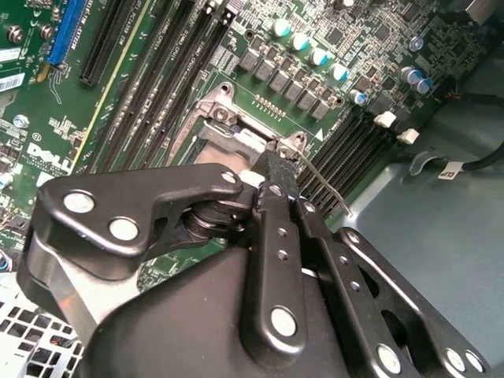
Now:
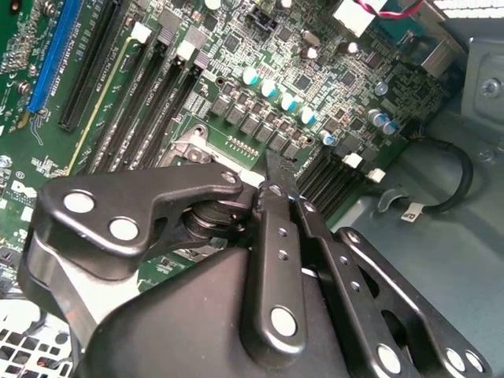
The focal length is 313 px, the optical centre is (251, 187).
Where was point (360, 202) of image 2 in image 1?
[388, 170]
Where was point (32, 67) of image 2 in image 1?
[56, 10]
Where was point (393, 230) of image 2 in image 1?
[428, 191]
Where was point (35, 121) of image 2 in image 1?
[54, 77]
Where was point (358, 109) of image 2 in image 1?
[391, 66]
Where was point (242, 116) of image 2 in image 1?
[270, 72]
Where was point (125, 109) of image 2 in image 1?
[149, 64]
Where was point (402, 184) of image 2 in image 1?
[434, 147]
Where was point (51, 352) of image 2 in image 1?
[64, 331]
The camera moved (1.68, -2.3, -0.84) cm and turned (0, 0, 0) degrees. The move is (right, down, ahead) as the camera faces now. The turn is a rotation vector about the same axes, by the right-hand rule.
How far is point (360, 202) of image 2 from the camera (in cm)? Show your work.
Match in image 1: (388, 170)
Lens distortion: small
Corrected for the turn = (388, 170) rotated by (0, 0, 0) degrees = (388, 170)
Shift in y = 170 - 202 = -32 px
Pixels from centre = 170 - 187 = -17 px
Depth = (focal length * move down - pixels from centre * move ahead) / shift = (313 * (-2.3) - (-17) * (-0.84)) / (-32) = (-719.9 - 14.28) / (-32) = -734.18 / (-32) = 22.9 cm
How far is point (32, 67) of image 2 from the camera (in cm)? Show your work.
Match in image 1: (56, 10)
Lens distortion: small
Corrected for the turn = (56, 10) rotated by (0, 0, 0) degrees = (56, 10)
Shift in y = 10 - 67 = -57 px
Pixels from centre = 10 - 187 = -177 px
Depth = (focal length * move down - pixels from centre * move ahead) / shift = (313 * (-2.3) - (-177) * (-0.84)) / (-57) = (-719.9 - 148.68) / (-57) = -868.58 / (-57) = 15.2 cm
